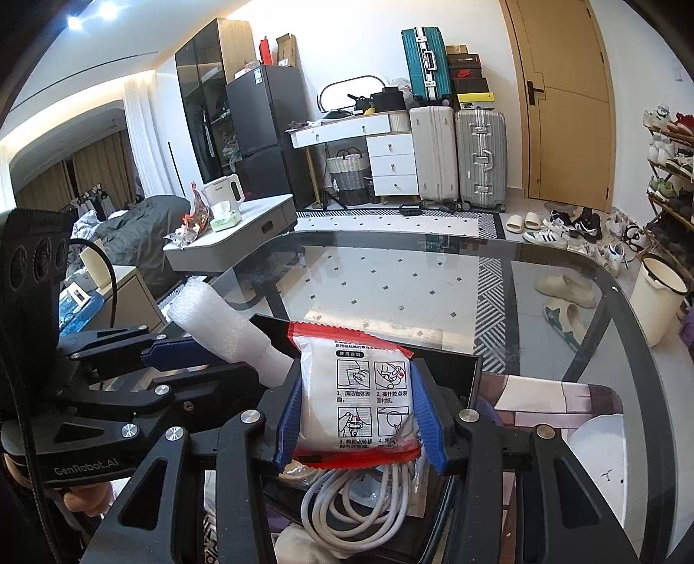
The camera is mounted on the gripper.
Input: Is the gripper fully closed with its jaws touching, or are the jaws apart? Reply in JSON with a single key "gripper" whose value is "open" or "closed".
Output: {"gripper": "open"}
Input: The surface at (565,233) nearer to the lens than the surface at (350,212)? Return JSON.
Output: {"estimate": true}
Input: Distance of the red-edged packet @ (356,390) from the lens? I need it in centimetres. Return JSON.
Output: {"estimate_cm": 10.3}
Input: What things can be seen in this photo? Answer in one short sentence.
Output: There is a gripper, a packet, a coiled cable, a glass table, suitcases, a fridge, a desk, a door, a bin and many shoes.
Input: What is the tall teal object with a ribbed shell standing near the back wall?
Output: It is a suitcase.
